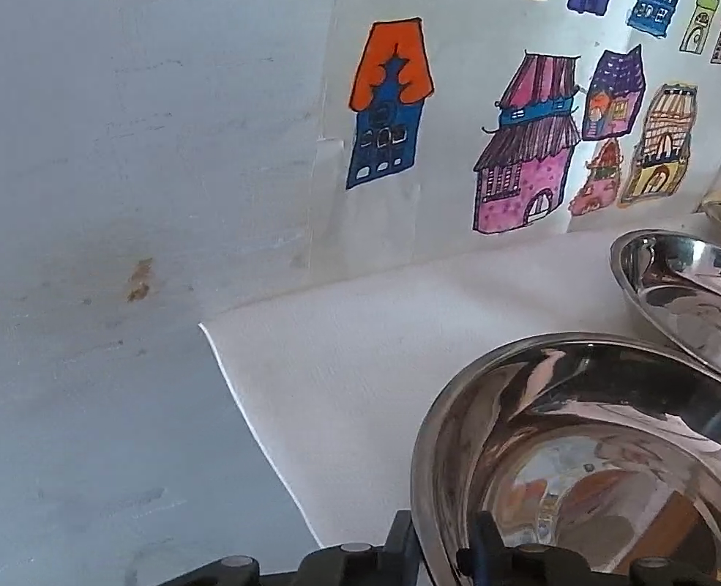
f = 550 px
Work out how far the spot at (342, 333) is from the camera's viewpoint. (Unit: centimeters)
24.4

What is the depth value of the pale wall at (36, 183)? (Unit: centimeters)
18.2

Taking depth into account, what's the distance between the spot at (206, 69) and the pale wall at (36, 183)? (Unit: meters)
0.077

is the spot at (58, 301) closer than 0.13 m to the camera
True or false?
false

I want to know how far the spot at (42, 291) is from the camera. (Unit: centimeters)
20.3

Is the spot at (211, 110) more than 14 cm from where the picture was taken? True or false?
true

